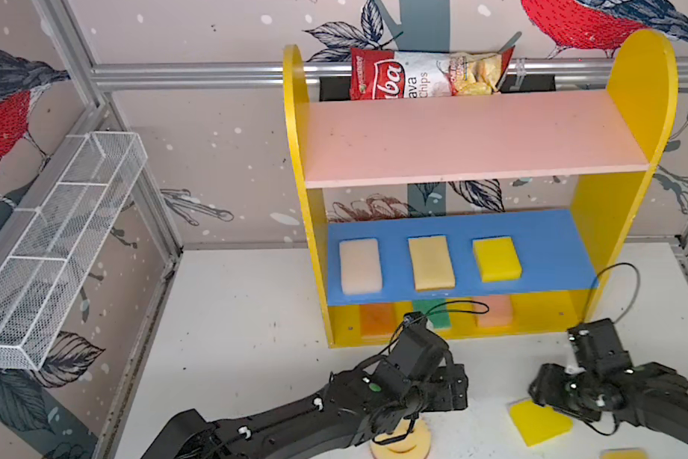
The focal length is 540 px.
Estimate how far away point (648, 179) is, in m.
0.793
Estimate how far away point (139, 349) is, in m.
1.114
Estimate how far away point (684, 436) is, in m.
0.592
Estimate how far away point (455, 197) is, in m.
1.198
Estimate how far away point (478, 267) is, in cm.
98.6
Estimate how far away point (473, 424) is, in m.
0.957
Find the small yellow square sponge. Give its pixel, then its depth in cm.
(497, 258), 99.5 cm
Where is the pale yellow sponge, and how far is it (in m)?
(433, 267), 0.980 m
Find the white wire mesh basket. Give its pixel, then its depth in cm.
(25, 309), 72.5 cm
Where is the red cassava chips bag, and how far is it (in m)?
(375, 73), 0.879 m
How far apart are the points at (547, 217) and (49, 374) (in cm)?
99.1
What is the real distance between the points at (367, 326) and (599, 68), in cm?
62.3
